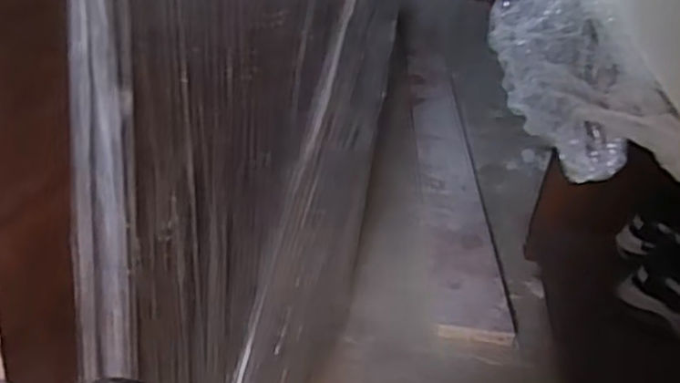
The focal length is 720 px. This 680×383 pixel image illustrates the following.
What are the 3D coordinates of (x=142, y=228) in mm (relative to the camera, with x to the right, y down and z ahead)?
(-81, 15, 294)

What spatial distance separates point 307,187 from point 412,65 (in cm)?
129.0

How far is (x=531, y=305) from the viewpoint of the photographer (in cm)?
102.3

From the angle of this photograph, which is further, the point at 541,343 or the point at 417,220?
the point at 417,220

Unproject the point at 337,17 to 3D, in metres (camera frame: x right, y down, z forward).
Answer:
(-0.002, -0.122, 0.501)

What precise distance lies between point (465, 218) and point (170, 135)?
3.039 feet

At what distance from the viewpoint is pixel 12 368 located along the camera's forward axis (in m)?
0.23

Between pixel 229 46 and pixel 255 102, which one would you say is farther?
pixel 255 102

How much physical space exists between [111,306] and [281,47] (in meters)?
0.19

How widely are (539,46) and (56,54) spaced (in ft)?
1.23

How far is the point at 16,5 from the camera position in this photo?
190 mm

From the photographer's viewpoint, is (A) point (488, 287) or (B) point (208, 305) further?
(A) point (488, 287)

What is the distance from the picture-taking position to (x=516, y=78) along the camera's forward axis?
49.3 centimetres

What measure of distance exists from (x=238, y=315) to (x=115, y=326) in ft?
0.61

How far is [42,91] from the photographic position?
8.29 inches

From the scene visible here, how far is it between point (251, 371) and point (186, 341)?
164 millimetres

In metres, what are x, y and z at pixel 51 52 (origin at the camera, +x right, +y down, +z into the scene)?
(-0.085, -0.041, 0.210)

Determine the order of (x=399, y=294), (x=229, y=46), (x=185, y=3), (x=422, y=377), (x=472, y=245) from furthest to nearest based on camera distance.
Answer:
(x=472, y=245)
(x=399, y=294)
(x=422, y=377)
(x=229, y=46)
(x=185, y=3)

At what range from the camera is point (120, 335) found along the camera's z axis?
291mm

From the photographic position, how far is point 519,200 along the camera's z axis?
1259 millimetres

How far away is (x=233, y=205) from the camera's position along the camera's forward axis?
1.306 ft

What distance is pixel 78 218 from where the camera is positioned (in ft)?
0.82

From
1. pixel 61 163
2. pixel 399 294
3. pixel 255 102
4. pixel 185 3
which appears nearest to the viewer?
pixel 61 163
